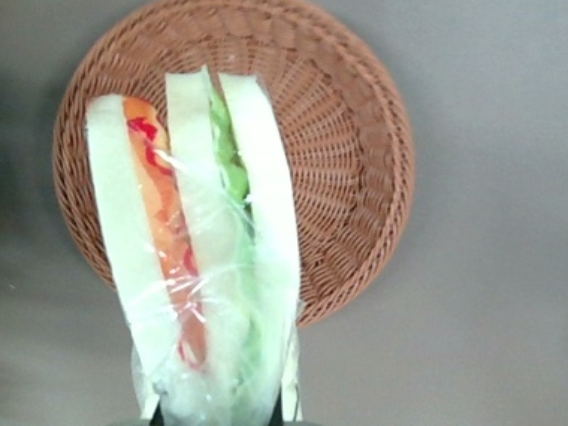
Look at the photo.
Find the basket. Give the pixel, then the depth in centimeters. (343,108), 49 cm
